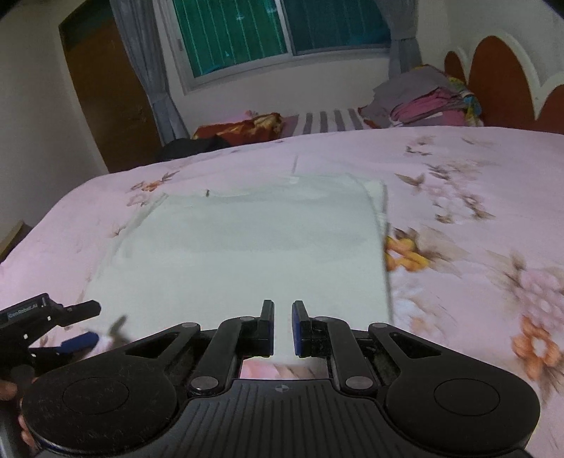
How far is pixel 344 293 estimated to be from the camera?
0.764 ft

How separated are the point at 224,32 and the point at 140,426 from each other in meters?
2.155

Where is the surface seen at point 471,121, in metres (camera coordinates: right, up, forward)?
(0.964, 0.632, 0.974)

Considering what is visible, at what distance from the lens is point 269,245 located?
0.304 m

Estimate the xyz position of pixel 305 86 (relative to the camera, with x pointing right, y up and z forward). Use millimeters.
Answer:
(156, 1128, 1621)

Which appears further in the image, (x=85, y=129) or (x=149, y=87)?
(x=85, y=129)

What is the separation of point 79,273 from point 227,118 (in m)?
1.791

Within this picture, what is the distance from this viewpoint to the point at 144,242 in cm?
36.8

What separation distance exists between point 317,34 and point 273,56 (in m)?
0.366

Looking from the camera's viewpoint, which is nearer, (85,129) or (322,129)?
(322,129)

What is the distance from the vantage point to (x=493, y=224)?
0.249 meters

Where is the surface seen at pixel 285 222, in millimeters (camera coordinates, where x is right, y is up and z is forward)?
(3, 29, 331)

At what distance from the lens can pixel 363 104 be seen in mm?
1641

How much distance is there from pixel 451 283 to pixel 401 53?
1840 mm

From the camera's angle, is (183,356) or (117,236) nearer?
(183,356)

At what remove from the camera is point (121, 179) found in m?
0.637

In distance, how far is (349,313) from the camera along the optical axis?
0.215 metres

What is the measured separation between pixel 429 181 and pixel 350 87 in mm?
1624

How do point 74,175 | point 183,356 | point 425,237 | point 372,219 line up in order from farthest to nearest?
point 74,175
point 372,219
point 425,237
point 183,356

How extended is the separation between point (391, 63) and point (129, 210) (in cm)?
184.7

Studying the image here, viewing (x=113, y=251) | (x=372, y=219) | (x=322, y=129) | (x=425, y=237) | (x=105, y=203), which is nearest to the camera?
(x=425, y=237)

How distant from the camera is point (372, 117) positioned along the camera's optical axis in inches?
53.67

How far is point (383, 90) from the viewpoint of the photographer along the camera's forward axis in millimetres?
1320
